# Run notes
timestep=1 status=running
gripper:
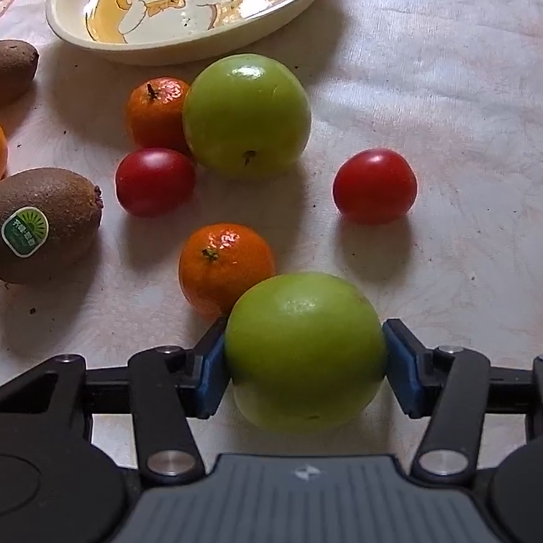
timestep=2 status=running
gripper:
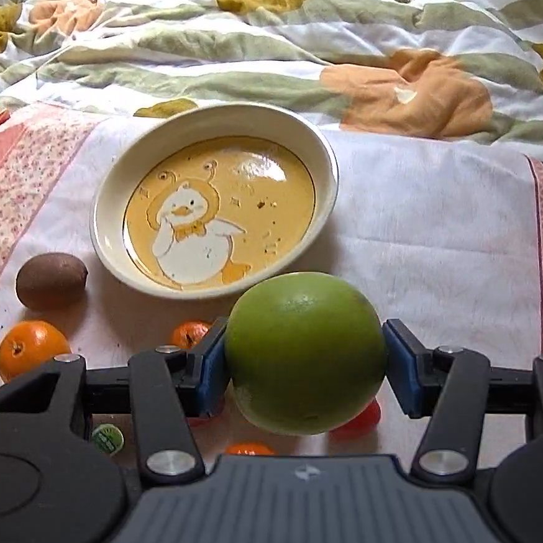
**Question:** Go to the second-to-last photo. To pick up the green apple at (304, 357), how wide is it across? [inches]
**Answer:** Approximately 1.6 inches.

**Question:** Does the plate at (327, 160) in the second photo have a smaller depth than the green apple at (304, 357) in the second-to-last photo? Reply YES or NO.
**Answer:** NO.

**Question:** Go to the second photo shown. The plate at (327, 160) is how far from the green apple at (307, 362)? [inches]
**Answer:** Approximately 10.1 inches.

